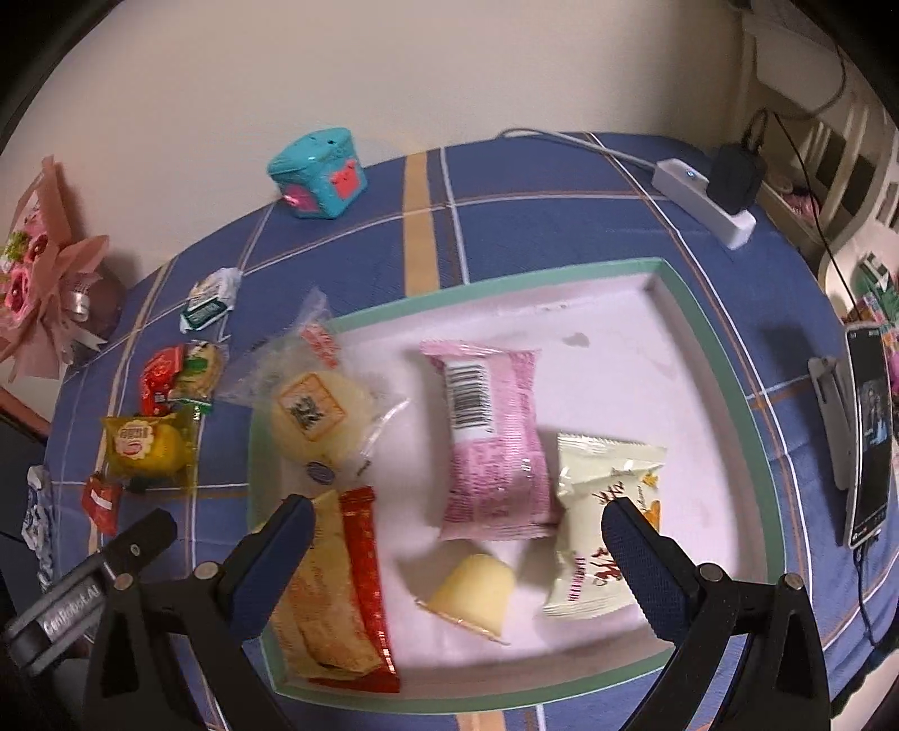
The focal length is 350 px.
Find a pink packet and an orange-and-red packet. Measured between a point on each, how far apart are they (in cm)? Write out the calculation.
Pink packet: at (489, 445), depth ≈ 15.4 cm
Orange-and-red packet: at (337, 591), depth ≈ 14.2 cm
Offset in the image plane ≈ 10.3 cm
Depth offset = 15.4 - 14.2 = 1.2 cm
Distance = √(offset in the image plane² + depth offset²) = √(10.3² + 1.2²) = 10.4 cm
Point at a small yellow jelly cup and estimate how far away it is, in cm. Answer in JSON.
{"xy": [472, 591], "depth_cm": 13.3}
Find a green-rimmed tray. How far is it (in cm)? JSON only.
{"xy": [725, 360], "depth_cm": 15.9}
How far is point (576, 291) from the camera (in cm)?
21.7
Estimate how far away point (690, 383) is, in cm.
18.5
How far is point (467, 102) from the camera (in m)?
0.30
